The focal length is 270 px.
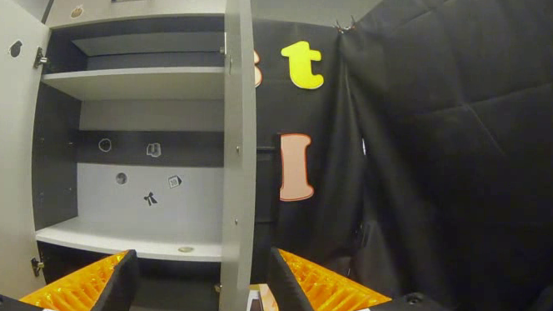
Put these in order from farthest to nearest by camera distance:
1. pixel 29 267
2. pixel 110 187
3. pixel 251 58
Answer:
pixel 110 187 > pixel 29 267 > pixel 251 58

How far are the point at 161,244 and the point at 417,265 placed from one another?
0.904 meters

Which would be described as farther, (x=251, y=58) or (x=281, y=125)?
(x=281, y=125)

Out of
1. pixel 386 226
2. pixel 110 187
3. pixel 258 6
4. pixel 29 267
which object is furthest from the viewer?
pixel 258 6

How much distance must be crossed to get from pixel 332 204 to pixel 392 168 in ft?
1.140

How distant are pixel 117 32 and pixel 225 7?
11.84 inches

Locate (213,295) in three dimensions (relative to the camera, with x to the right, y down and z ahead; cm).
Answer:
(-14.8, 44.7, 64.4)

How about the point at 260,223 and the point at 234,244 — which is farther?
the point at 260,223

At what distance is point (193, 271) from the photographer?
729 millimetres

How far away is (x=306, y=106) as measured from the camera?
1231mm

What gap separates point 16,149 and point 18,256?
0.919ft

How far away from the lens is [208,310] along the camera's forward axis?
0.561 meters

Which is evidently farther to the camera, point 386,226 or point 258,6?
point 258,6

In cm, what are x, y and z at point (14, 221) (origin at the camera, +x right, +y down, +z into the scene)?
(-53.6, 17.9, 34.7)

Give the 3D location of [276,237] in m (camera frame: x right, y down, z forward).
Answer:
(0.017, 0.416, 1.167)

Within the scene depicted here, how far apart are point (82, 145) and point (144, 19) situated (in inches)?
19.70

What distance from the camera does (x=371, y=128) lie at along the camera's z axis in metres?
1.124

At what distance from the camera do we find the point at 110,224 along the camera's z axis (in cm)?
65.6

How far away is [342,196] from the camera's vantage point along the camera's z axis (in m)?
1.210

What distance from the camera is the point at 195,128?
2.573 ft

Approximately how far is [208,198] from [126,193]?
26.3cm

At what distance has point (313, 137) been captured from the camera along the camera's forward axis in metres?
1.228

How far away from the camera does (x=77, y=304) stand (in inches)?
2.79
